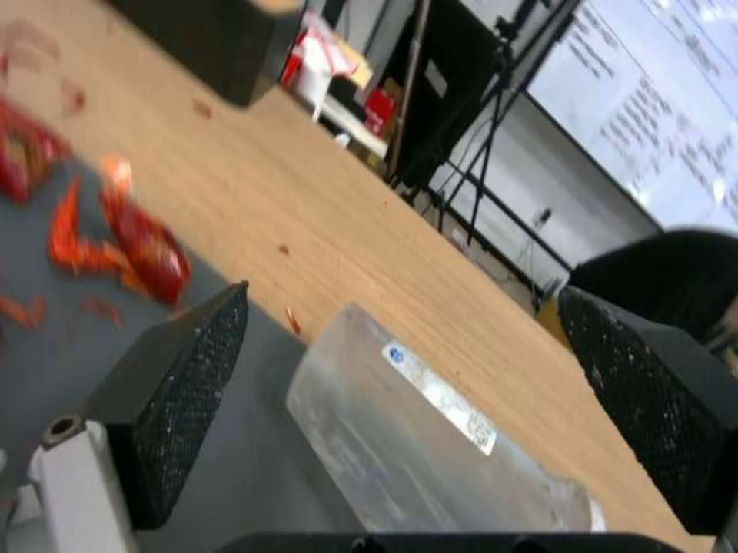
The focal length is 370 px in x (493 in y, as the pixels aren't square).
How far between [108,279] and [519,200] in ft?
8.34

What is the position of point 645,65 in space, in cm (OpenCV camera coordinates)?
(137.1, -78.9, 182.5)

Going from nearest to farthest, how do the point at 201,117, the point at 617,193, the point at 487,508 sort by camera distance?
the point at 487,508 → the point at 201,117 → the point at 617,193

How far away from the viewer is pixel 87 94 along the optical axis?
26.1cm

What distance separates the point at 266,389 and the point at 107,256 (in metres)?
0.10

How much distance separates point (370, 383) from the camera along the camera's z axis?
17.6 centimetres

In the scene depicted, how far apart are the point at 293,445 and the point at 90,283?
12.1 centimetres

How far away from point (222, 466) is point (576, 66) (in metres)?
2.24

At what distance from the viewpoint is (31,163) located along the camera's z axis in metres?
0.19

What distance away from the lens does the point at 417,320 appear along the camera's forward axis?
33.5cm

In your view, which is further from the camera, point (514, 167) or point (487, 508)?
point (514, 167)

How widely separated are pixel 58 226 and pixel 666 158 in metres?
2.54

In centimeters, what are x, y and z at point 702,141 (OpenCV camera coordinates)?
(172.8, -52.8, 190.9)

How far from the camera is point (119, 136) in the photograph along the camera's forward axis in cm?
25.7

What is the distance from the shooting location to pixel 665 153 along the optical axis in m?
1.96

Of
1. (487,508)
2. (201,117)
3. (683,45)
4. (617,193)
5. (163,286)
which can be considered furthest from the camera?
(617,193)

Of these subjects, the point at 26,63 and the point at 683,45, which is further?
the point at 683,45

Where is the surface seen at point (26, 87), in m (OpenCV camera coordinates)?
(-0.219, -0.091, 0.237)

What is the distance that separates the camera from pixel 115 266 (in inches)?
7.56

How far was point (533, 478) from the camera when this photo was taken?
16.4 cm

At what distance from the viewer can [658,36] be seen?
177.0 centimetres

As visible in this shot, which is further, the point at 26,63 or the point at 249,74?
the point at 249,74

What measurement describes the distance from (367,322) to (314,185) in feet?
0.64
